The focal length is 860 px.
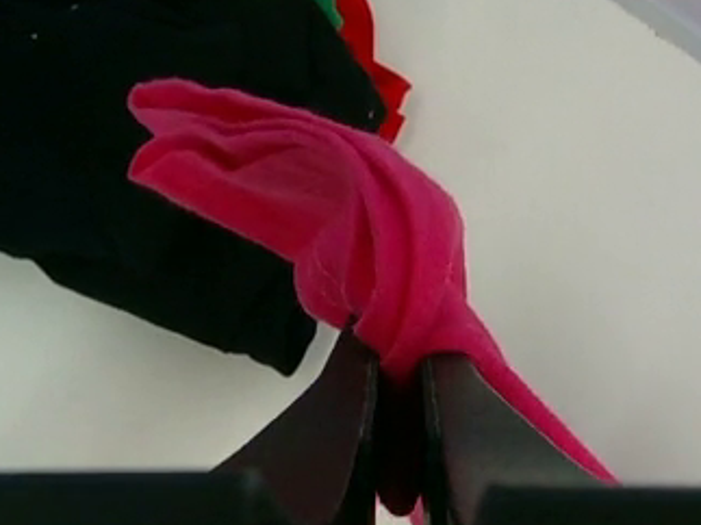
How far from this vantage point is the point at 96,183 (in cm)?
48.7

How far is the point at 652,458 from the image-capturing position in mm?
587

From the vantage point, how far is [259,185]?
0.521 feet

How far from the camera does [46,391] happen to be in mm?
555

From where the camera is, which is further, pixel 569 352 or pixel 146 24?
pixel 569 352

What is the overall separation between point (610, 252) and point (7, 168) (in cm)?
40.7

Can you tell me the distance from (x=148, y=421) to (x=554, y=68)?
390 millimetres

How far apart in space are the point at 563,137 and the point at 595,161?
0.100 ft

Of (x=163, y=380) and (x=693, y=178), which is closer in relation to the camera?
(x=163, y=380)

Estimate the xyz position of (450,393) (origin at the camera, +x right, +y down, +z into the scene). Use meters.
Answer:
(0.013, 0.016, 0.106)

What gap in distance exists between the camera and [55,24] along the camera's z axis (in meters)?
0.489

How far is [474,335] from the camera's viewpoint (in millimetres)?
130

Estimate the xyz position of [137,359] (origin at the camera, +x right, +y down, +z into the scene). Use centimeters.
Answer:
(-13.6, 6.2, 56.5)

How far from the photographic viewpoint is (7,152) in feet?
1.636

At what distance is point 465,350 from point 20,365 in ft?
1.603

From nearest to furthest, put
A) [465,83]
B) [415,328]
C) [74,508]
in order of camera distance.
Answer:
1. [74,508]
2. [415,328]
3. [465,83]

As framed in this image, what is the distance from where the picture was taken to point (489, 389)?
0.108 metres

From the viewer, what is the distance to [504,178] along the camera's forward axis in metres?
0.620

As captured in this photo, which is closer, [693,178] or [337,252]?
[337,252]

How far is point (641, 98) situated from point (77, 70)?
413 mm

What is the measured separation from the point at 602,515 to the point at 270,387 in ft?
1.788

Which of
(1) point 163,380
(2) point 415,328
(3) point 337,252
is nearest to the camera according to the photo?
(2) point 415,328

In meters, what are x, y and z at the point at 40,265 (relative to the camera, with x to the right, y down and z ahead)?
(-0.188, 0.002, 0.535)
